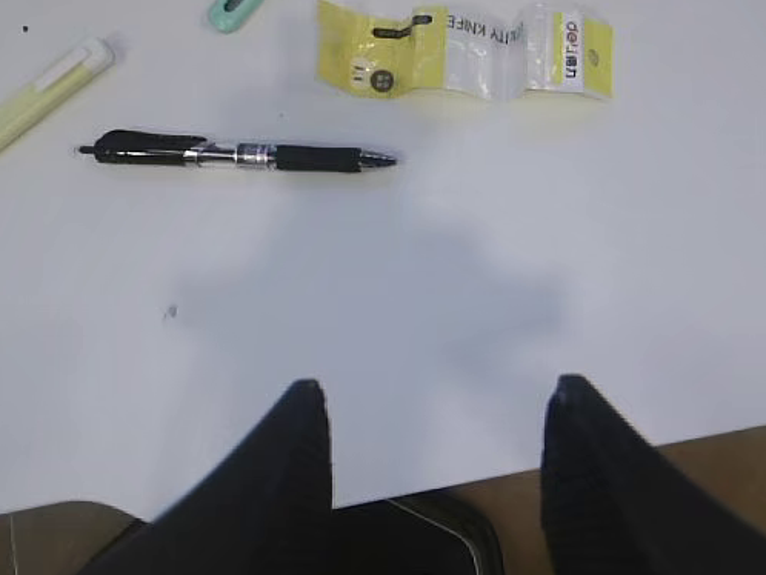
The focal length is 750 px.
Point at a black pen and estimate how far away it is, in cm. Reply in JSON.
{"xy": [120, 146], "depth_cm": 34.5}
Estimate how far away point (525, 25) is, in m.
0.335
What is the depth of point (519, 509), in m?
1.051
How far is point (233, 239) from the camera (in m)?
0.345
